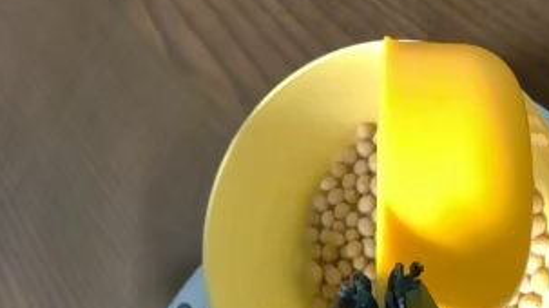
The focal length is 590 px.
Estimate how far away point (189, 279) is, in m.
0.270
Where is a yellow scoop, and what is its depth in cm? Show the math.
Pixel: (459, 169)
Endpoints: (379, 181), (532, 181)
Size in pixels = 532 - 379 = 153 px
Physical size ≈ 3.1 cm
Distance = focal length · physical size / size in pixels = 590 · 3.1 / 153 = 12.0 cm
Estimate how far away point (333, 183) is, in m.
0.229
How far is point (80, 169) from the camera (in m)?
0.348
